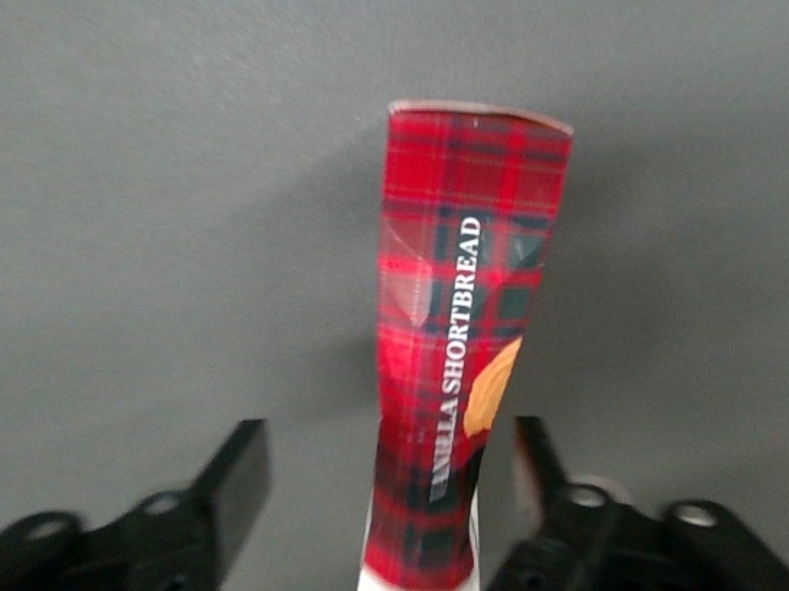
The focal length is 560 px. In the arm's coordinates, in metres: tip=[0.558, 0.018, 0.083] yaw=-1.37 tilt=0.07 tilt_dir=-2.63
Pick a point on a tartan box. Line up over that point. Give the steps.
Tartan box: pixel (467, 288)
Spot straight below the gripper: (385, 431)
Gap right in the image ≈ 0.021 m
Gap up in the image ≈ 0.051 m
Image right, in the arm's axes = (cos(yaw), sin(yaw)) = (cos(-1.37), sin(-1.37)) = (0.199, -0.980)
Image up, in the arm's axes = (-sin(yaw), cos(yaw)) = (0.980, 0.199)
Move = gap right × image right + gap up × image up = 0.021 × (0.199, -0.980) + 0.051 × (0.980, 0.199) = (0.054, -0.010) m
Target = tip + move = (0.558, 0.018) + (0.054, -0.010) = (0.612, 0.008) m
Length of the move = √(0.054² + (-0.010)²) = 0.055 m
Lined up already (within 0.02 m)? 0.055 ≥ 0.02, so no
